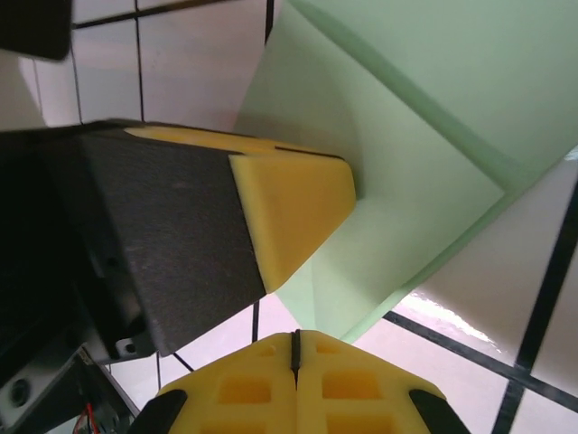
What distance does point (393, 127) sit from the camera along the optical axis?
0.335 ft

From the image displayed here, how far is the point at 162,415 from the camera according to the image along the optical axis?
2.23 inches

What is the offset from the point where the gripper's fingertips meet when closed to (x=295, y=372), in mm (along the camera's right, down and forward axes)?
(-1, -5, -24)

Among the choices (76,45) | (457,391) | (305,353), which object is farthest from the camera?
(76,45)

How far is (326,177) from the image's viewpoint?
0.10 meters

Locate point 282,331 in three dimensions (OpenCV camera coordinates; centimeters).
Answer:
(-0.3, 4.8, 15.4)

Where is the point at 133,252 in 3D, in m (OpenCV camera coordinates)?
(-0.037, 0.007, 0.084)

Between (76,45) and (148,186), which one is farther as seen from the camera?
(76,45)

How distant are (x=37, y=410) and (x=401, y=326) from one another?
380 millimetres

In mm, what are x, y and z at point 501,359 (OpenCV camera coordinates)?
(57, 37, 94)

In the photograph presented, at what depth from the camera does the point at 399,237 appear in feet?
0.35

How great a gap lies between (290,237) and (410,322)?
0.169ft

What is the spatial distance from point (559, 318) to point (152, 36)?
0.20 m

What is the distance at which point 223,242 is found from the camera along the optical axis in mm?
84

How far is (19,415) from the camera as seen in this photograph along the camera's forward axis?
0.08 metres

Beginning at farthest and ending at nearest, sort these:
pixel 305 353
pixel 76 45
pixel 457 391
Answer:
pixel 76 45 > pixel 457 391 > pixel 305 353

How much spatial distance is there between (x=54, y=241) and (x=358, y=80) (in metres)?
0.09

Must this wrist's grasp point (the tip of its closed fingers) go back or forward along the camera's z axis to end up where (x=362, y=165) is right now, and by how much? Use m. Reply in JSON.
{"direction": "forward", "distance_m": 0.018}

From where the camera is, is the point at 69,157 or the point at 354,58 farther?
the point at 354,58

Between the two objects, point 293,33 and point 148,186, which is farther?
point 293,33

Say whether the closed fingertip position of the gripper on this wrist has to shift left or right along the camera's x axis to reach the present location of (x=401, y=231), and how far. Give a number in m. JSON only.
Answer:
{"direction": "right", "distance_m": 0.032}

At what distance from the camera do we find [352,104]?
0.359ft

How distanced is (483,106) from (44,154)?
10.4 centimetres

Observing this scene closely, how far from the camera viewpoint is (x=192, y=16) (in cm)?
15.3

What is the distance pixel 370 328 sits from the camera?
12.2 centimetres

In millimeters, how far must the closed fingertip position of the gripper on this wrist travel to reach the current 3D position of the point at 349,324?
40

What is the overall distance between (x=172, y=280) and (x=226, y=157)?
0.03 m
